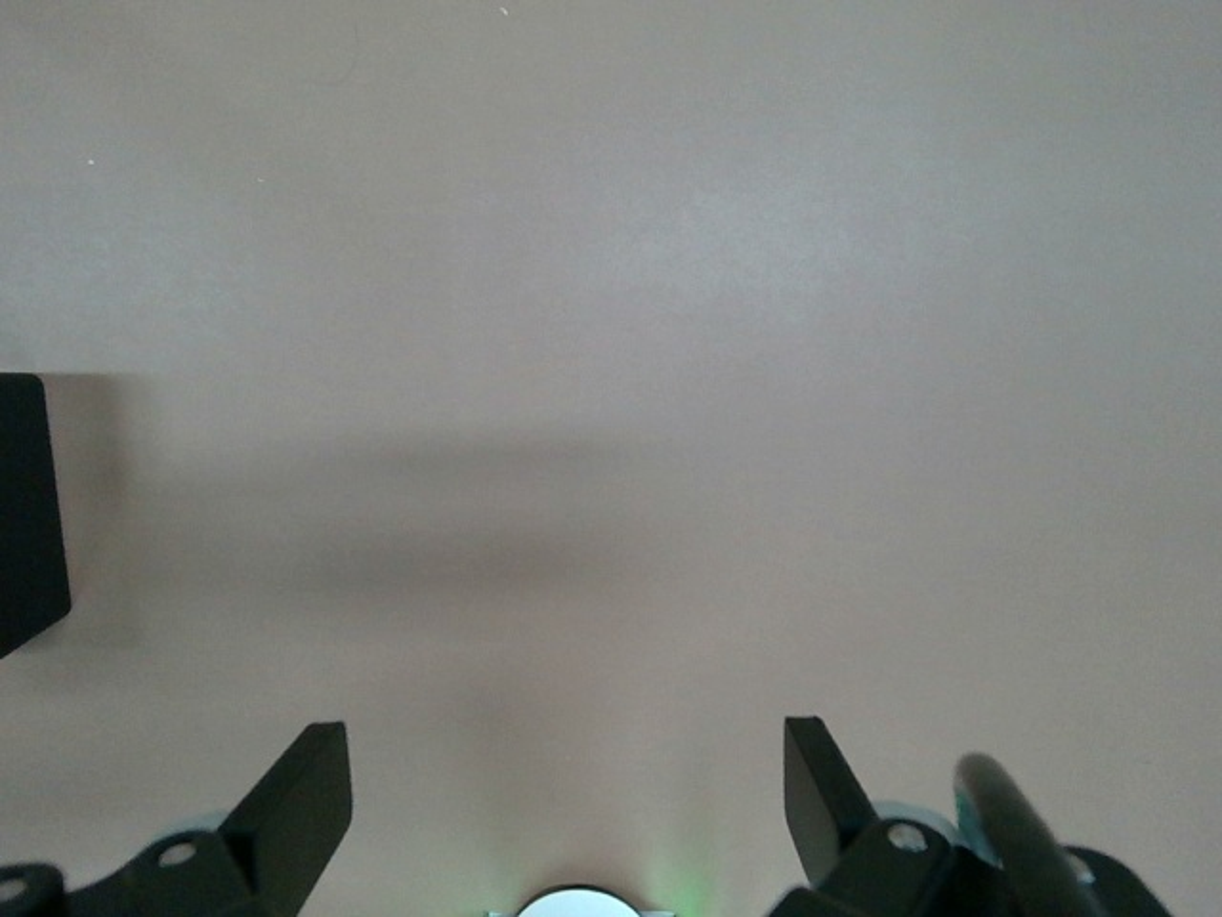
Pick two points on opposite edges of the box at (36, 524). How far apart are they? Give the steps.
Actual size ≈ 22.4 cm
Opposite edges: (36, 377), (36, 637)
Apparent size = 637 − 377 = 260 px
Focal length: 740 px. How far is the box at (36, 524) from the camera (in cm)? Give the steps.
Distance from the camera = focal length × actual size ÷ apparent size = 740 × 22.4 ÷ 260 = 63.8 cm
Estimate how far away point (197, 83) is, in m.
0.590
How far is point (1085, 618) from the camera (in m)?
0.655
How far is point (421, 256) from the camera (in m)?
0.611
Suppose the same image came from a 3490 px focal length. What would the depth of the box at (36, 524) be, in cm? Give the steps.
Distance from the camera = focal length × actual size ÷ apparent size = 3490 × 22.4 ÷ 260 = 300.7 cm
